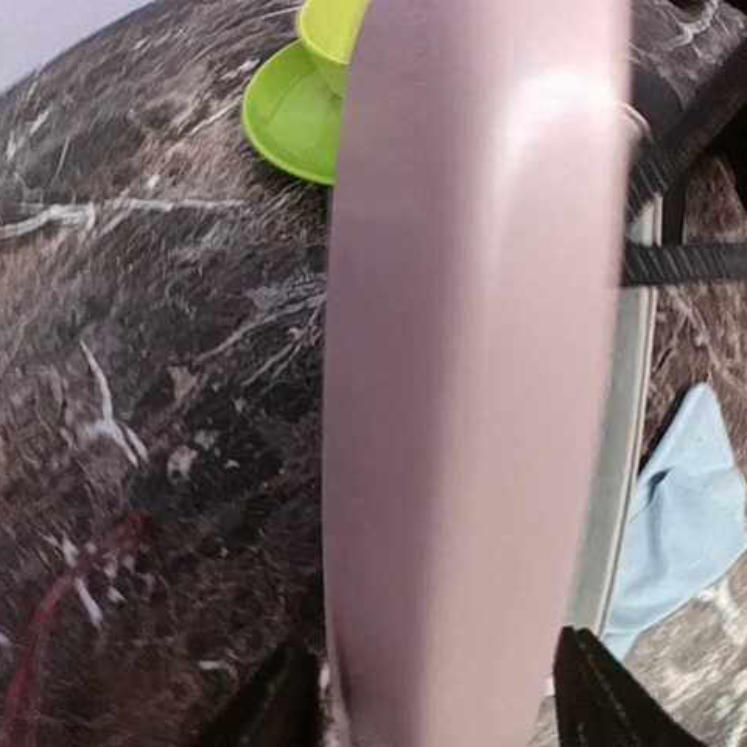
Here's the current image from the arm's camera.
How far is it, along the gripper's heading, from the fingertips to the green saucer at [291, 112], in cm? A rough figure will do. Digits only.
24

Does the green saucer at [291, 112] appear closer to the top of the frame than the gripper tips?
Yes

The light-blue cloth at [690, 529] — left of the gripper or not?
No

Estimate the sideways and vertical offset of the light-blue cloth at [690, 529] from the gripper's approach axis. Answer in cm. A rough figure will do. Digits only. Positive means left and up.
-10, -5

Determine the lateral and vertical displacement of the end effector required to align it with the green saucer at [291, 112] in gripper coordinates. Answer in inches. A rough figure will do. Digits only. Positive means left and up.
3, 4

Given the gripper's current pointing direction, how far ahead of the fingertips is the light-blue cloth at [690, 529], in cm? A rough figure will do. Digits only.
9

